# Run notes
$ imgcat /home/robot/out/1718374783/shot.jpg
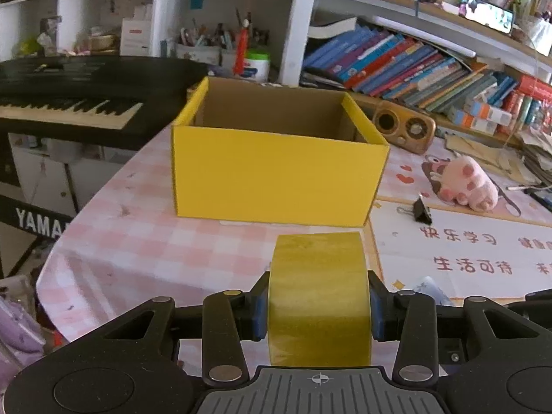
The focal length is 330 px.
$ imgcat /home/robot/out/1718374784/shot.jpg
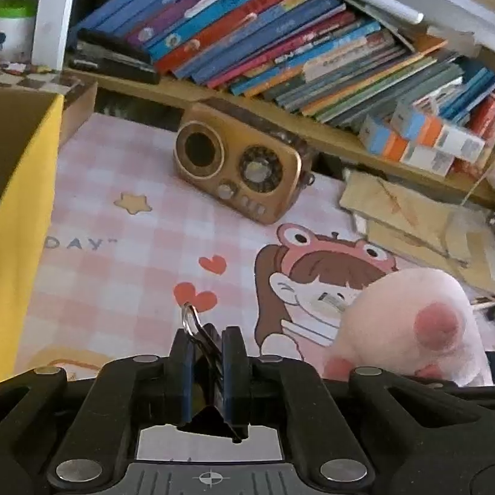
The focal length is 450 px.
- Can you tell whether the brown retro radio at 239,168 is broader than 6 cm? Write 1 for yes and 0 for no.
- 1
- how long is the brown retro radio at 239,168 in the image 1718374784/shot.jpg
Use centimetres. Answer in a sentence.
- Along its longest axis, the brown retro radio at 239,168 in the image 1718374784/shot.jpg measures 13.4 cm.
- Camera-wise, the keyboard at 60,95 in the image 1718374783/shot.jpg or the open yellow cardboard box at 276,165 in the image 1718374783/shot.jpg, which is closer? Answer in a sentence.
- Of the keyboard at 60,95 in the image 1718374783/shot.jpg and the open yellow cardboard box at 276,165 in the image 1718374783/shot.jpg, the one in front from the camera's view is the open yellow cardboard box.
